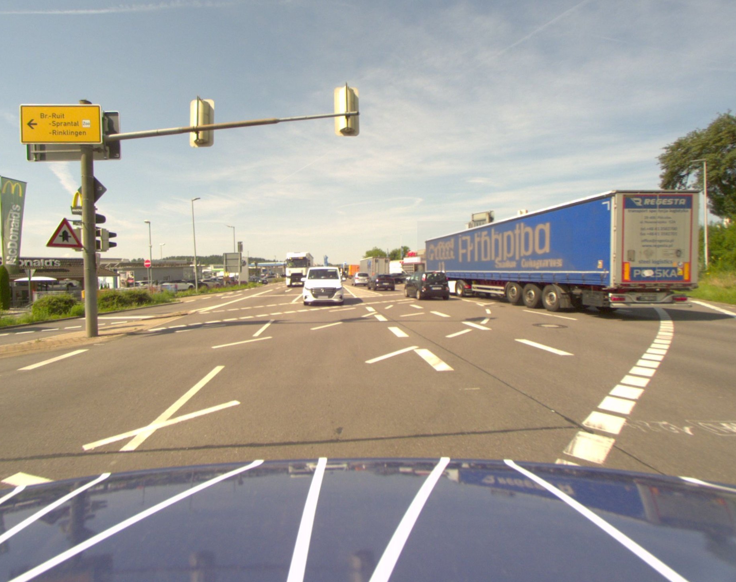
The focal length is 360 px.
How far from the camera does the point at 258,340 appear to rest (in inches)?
353

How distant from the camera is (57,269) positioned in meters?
30.2

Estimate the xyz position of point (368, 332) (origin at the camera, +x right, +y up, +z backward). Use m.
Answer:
(-0.06, -1.13, -10.17)

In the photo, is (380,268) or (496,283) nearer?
(496,283)

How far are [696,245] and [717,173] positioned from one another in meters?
38.1

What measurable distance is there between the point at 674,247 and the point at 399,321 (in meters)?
7.82

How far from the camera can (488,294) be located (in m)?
21.6

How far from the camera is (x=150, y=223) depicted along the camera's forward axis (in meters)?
35.4

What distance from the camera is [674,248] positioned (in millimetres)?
11118

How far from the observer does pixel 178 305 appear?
20.4 m

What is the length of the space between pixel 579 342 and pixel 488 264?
1059 centimetres

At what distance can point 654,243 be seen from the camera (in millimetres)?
11041

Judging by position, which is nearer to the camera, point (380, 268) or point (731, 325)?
point (731, 325)

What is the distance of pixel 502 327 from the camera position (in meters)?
11.5

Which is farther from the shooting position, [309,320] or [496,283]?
[496,283]

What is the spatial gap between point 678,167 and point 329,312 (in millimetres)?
46113

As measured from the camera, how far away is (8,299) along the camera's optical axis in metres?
19.2

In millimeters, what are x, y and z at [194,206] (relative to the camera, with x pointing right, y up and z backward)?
(-16132, 7756, -31199)

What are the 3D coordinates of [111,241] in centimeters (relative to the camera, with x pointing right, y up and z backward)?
(-702, 133, -900)

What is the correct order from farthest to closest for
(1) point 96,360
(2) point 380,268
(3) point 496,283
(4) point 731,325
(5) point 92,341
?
(2) point 380,268
(3) point 496,283
(4) point 731,325
(5) point 92,341
(1) point 96,360

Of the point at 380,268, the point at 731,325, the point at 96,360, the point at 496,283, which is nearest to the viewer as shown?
the point at 96,360

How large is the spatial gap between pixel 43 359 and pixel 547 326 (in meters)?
13.4

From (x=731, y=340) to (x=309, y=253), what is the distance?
119ft
